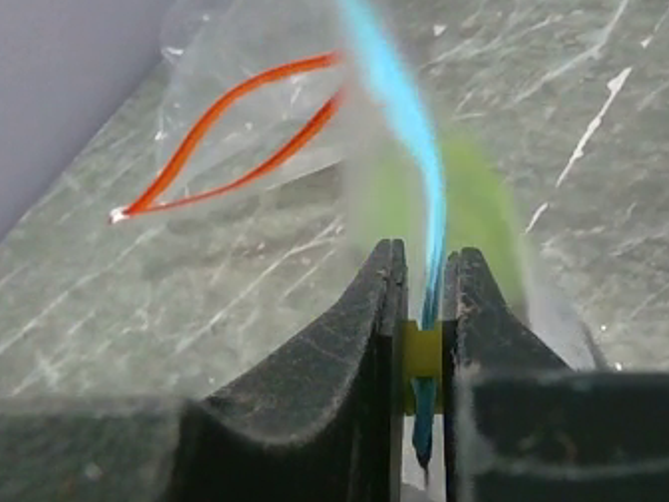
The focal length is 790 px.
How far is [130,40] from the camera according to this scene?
0.842m

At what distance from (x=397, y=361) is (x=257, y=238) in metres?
0.513

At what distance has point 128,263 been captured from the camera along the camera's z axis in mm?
668

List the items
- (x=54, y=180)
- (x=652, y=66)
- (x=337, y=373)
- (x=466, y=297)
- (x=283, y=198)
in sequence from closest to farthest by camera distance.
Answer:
1. (x=337, y=373)
2. (x=466, y=297)
3. (x=652, y=66)
4. (x=283, y=198)
5. (x=54, y=180)

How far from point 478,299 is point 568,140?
40.3cm

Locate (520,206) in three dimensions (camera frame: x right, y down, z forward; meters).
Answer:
(0.116, -0.027, 0.478)

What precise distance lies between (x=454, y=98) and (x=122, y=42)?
16.71 inches

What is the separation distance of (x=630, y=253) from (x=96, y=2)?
0.613 metres

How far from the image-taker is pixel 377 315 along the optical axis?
106mm

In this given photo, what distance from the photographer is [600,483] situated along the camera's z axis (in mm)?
32

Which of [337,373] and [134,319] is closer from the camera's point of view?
[337,373]

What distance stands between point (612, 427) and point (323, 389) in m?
0.052

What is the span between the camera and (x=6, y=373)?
674mm

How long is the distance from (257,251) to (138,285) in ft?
0.368

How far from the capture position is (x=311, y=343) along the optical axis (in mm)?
98

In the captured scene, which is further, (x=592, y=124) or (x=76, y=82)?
(x=76, y=82)

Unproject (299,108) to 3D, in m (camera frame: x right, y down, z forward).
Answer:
(-0.026, -0.110, 0.608)

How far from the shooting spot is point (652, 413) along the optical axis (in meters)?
0.033

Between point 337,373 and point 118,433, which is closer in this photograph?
point 118,433

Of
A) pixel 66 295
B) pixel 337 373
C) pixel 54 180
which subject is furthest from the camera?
pixel 54 180

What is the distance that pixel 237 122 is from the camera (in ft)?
2.074

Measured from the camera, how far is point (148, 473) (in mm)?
35

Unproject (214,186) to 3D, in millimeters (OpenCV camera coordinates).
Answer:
(-96, -54, 659)
